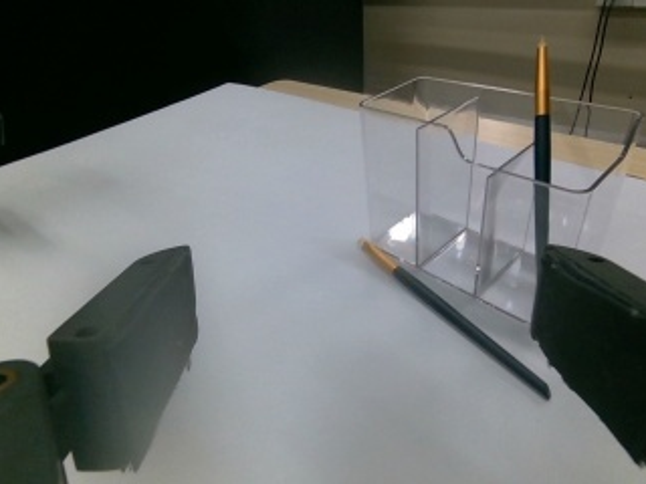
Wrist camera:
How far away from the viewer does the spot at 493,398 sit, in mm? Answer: 203 millimetres
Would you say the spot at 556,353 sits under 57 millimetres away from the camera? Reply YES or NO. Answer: NO
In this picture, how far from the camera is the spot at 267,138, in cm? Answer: 48.4 centimetres
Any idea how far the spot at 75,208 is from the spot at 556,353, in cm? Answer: 42.5 centimetres
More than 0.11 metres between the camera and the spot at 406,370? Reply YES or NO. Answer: YES
